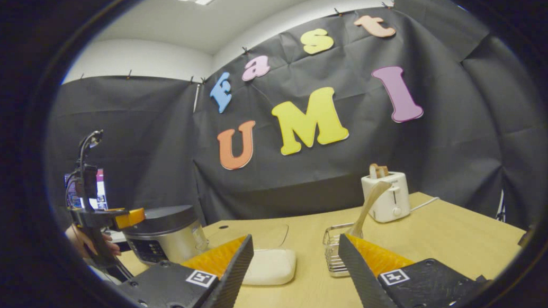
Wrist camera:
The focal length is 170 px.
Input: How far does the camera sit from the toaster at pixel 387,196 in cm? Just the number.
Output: 43.9
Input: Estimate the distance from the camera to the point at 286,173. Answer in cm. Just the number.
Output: 87.8
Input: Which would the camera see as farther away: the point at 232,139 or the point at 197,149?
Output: point at 197,149
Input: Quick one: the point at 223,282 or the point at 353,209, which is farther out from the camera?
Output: point at 353,209
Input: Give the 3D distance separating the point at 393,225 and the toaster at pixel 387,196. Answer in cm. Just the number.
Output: 11.2
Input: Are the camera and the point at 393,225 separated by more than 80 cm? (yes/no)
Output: No
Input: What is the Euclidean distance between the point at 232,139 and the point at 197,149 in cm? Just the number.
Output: 37.9
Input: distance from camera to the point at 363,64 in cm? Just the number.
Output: 68.0
